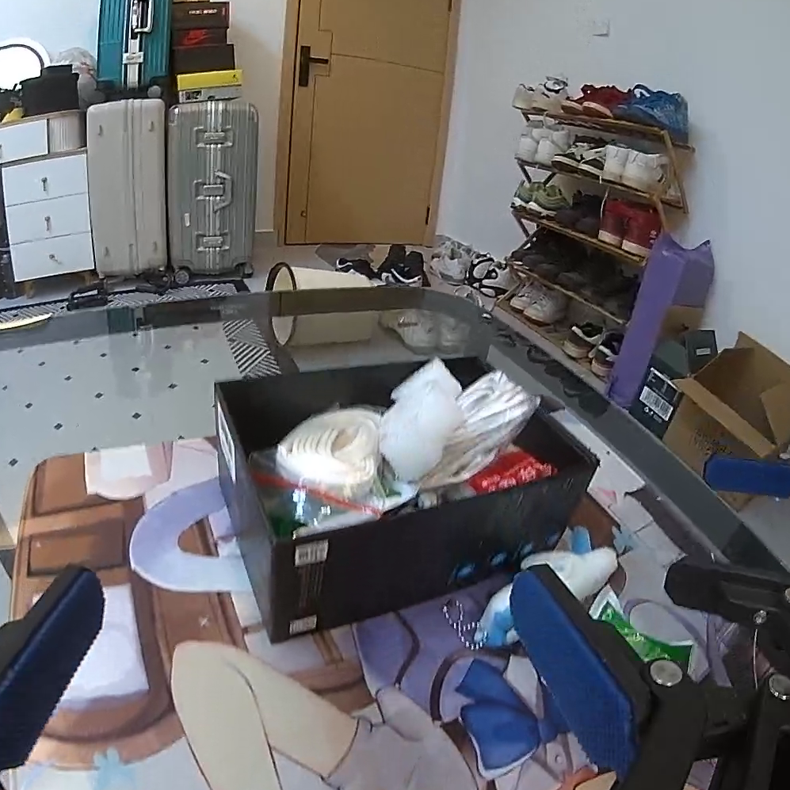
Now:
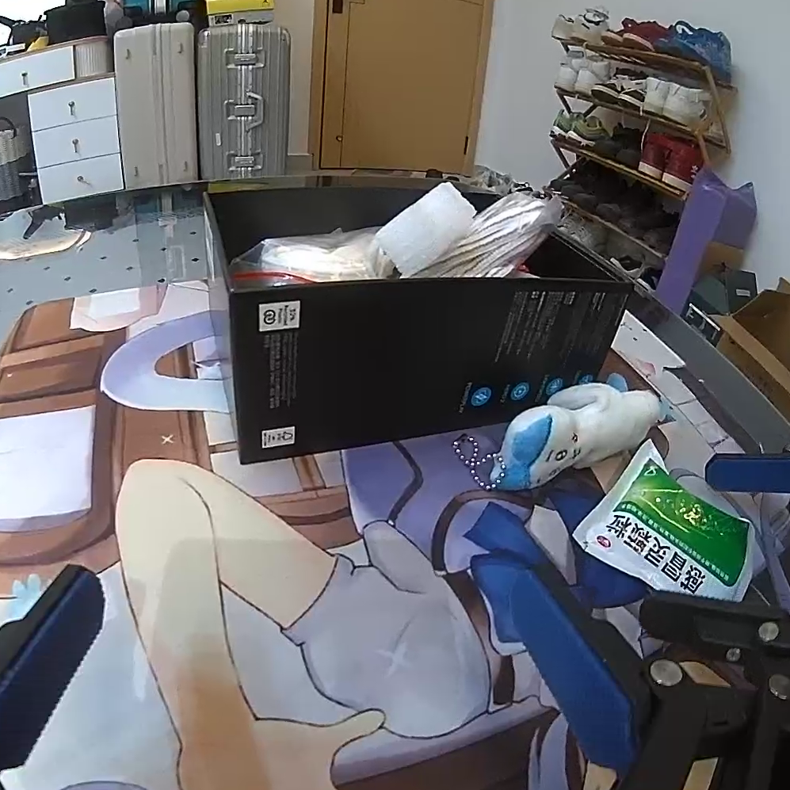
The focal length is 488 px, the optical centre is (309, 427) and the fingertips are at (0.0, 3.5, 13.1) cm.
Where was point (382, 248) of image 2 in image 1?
[384, 452]
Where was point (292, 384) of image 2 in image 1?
[318, 592]
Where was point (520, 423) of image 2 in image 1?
[498, 602]
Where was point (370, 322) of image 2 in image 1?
[380, 542]
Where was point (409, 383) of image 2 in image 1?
[409, 574]
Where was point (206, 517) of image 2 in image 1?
[251, 695]
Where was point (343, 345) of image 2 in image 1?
[358, 558]
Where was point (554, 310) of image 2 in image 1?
[530, 499]
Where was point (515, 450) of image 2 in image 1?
[495, 623]
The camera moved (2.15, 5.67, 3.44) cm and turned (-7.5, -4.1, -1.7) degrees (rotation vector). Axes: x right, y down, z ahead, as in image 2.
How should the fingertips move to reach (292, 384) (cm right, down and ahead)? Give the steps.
Same point in image 1: (318, 592)
Lens distortion: small
With the camera's turn undone = (318, 592) rotated by (7.5, 4.1, 1.7) degrees = (348, 525)
Parallax in y = 525 - 384 = 141 px
Pixels from centre = 525 - 427 = 98 px
Depth = (focal length * move down - pixels from centre * move ahead) / parallax = (488 * 5.67 - 98 * 3.44) / 141 = (2766.96 - 337.12) / 141 = 2429.84 / 141 = 17.2 cm
Right of the camera = (x - centre x) * depth / focal length = (292 - 309) * 17.2 / 488 = -0.6 cm
Down from the camera = (y - centre y) * depth / focal length = (384 - 427) * 17.2 / 488 = -1.5 cm
Offset = (right, down, depth) - fingertips = (-0.6, -1.5, 17.2) - (0.0, 3.5, 13.1) = (-0.6, -5.0, 4.1) cm
Between the fingers? no
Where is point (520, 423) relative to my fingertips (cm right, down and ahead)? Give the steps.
Same point in image 1: (498, 602)
Lens distortion: too large to triangulate
Estimated depth ≈ 16.3 cm
Right of the camera ≈ 7.5 cm
Down from the camera ≈ -0.1 cm
Offset = (right, down, depth) - fingertips = (7.5, -0.1, 16.3) - (0.0, 3.5, 13.1) = (7.5, -3.6, 3.2) cm
Between the fingers? no
